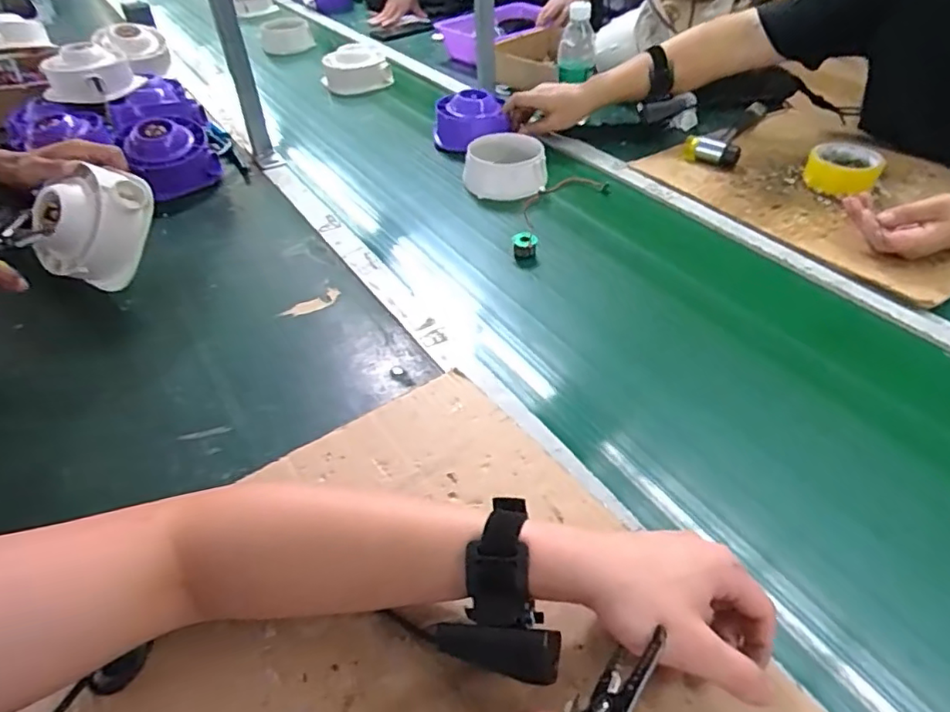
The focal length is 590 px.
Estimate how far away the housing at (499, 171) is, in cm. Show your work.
Endpoints: (462, 171), (547, 171)
Actual span ≈ 13.0 cm
Span in pixels = 547 - 462 = 85 px
Distance = focal length * actual span / span in pixels = 590 * 13.0 / 85 = 90.2 cm
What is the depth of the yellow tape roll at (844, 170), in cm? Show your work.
Endpoints: (802, 170), (884, 170)
Actual span ≈ 11.6 cm
Span in pixels = 884 - 802 = 82 px
Distance = focal length * actual span / span in pixels = 590 * 11.6 / 82 = 83.5 cm
